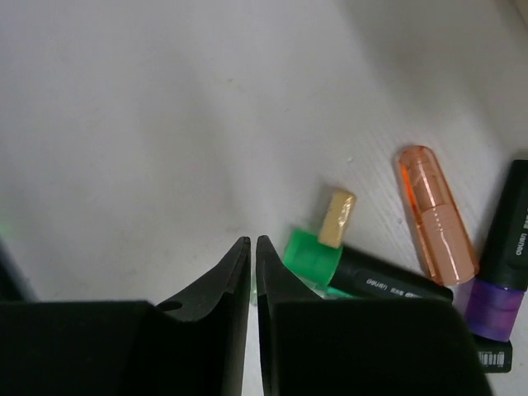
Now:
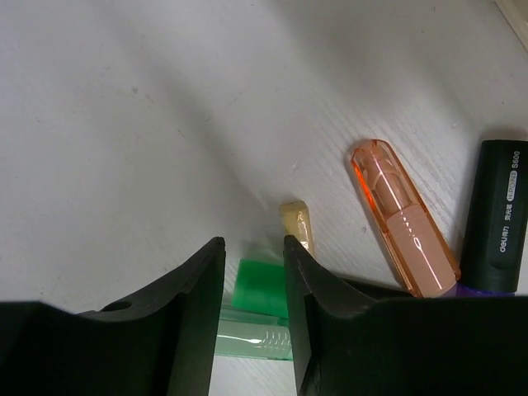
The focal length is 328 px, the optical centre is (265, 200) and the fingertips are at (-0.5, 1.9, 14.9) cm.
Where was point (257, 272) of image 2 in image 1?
[306, 241]
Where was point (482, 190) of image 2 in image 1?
[507, 201]
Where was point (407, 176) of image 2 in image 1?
[444, 179]
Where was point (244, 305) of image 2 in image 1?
[291, 267]
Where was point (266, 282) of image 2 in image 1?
[313, 250]
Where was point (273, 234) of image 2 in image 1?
[322, 213]
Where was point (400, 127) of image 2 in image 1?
[443, 139]
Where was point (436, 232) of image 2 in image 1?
[463, 230]
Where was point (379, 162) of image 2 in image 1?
[422, 164]
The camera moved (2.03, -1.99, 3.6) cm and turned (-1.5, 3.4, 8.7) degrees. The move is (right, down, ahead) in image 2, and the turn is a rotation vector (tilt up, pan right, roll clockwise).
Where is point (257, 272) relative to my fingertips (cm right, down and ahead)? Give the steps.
In image 1: (306, 241)
Lens distortion: small
With the camera's turn undone = (306, 241) rotated by (1.5, -3.4, -8.7) degrees = (291, 227)
Shift in y = 227 - 272 = -45 px
Pixels from centre = 227 - 200 = 27 px
Depth = (focal length * move down - pixels from centre * move ahead) / shift = (328 * (-1.99) - 27 * 3.6) / (-45) = (-652.72 - 97.2) / (-45) = -749.92 / (-45) = 16.7 cm
Right of the camera = (x - centre x) * depth / focal length = (257 - 265) * 16.7 / 328 = -0.4 cm
Down from the camera = (y - centre y) * depth / focal length = (272 - 200) * 16.7 / 328 = 3.7 cm
Offset = (right, down, depth) - fingertips = (-0.4, 3.7, 16.7) - (-0.5, 1.9, 14.9) = (0.1, 1.8, 1.8) cm
If I closed now, would that point be between the fingertips? no
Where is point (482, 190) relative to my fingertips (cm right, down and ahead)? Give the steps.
In image 1: (507, 201)
Lens distortion: small
With the camera's turn undone = (507, 201) rotated by (1.5, -3.4, -8.7) degrees = (475, 159)
Shift in y = 159 - 190 = -31 px
Pixels from centre = 159 - 200 = -41 px
Depth = (focal length * move down - pixels from centre * move ahead) / shift = (328 * (-1.99) - (-41) * 3.6) / (-31) = (-652.72 - (-147.6)) / (-31) = -505.12 / (-31) = 16.3 cm
Right of the camera = (x - centre x) * depth / focal length = (482 - 265) * 16.3 / 328 = 10.8 cm
Down from the camera = (y - centre y) * depth / focal length = (190 - 200) * 16.3 / 328 = -0.5 cm
Offset = (right, down, depth) - fingertips = (10.8, -0.5, 16.3) - (-0.5, 1.9, 14.9) = (11.3, -2.4, 1.4) cm
If I closed now, would that point be between the fingertips? no
